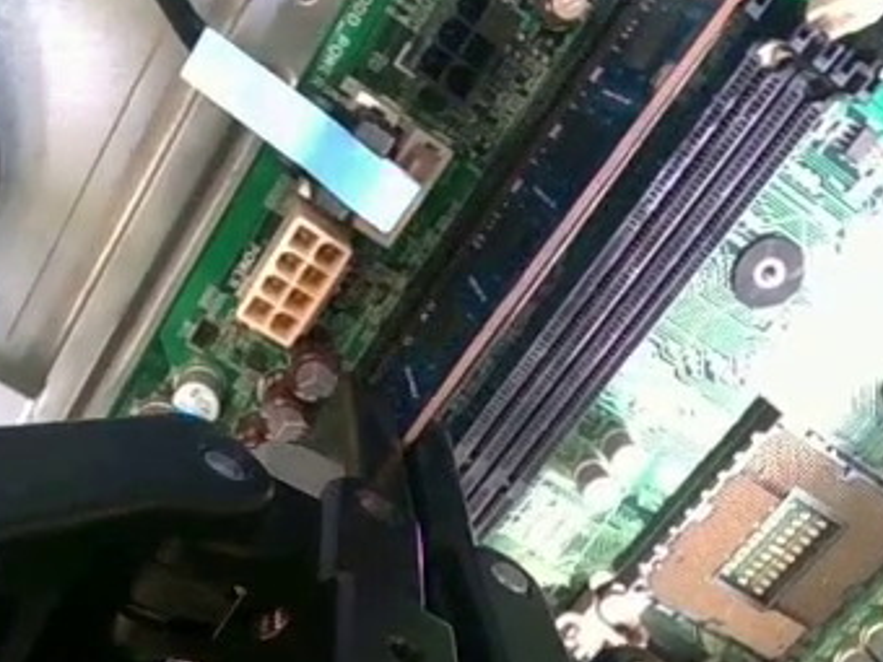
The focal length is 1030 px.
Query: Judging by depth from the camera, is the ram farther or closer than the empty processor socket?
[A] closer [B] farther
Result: [A]
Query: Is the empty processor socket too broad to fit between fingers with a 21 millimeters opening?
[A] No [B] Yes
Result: [B]
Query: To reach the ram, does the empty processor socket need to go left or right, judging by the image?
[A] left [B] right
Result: [A]
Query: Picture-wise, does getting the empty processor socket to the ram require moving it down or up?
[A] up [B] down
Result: [A]
